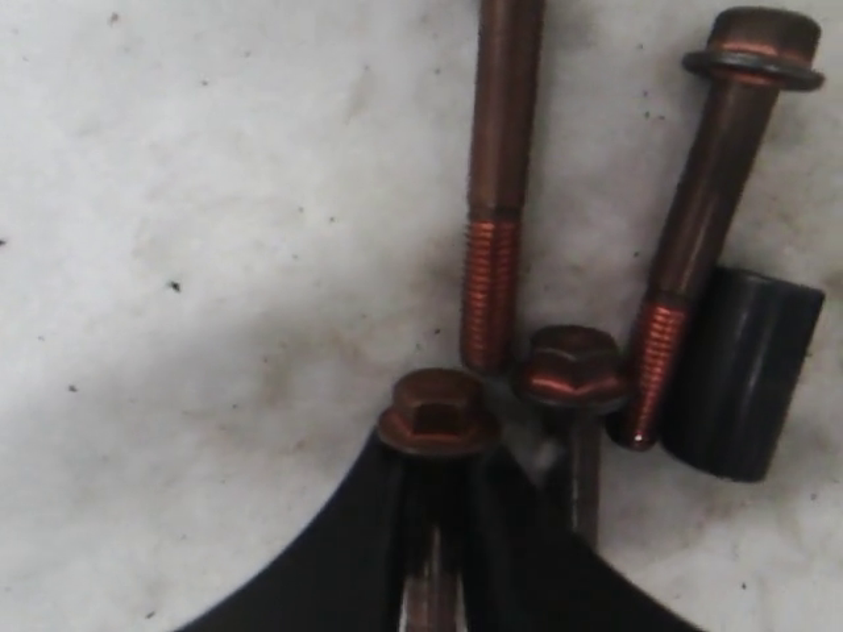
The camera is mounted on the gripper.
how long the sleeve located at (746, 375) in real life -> The longest side of the sleeve located at (746, 375) is approximately 3 centimeters.
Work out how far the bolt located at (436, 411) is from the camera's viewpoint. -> In camera coordinates, the bolt located at (436, 411) has a depth of 10 centimeters.
